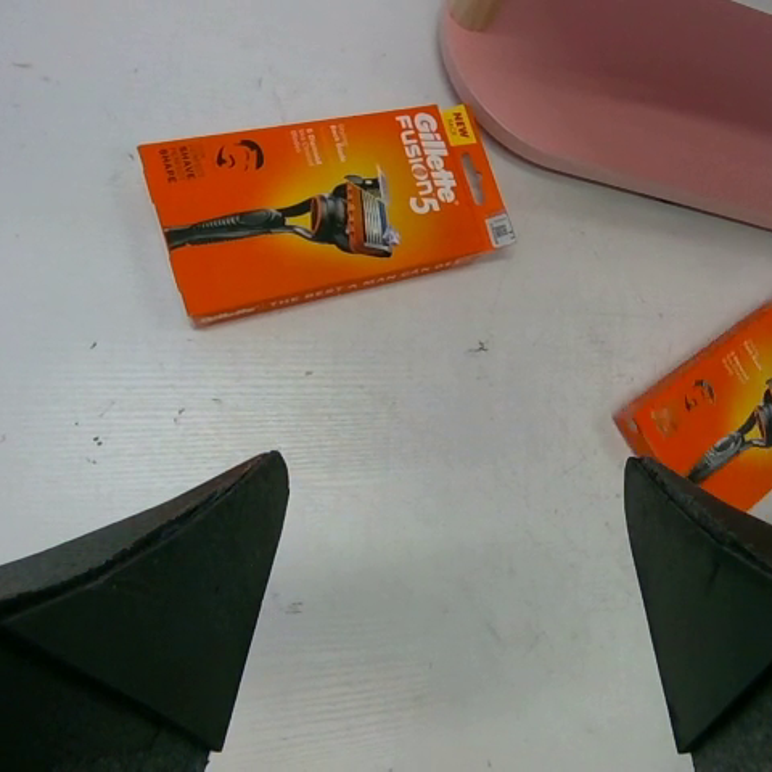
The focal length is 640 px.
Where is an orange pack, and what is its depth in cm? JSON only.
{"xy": [280, 216], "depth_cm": 35.5}
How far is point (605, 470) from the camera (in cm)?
41.6
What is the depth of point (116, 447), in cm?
33.2
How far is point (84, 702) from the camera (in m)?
0.07
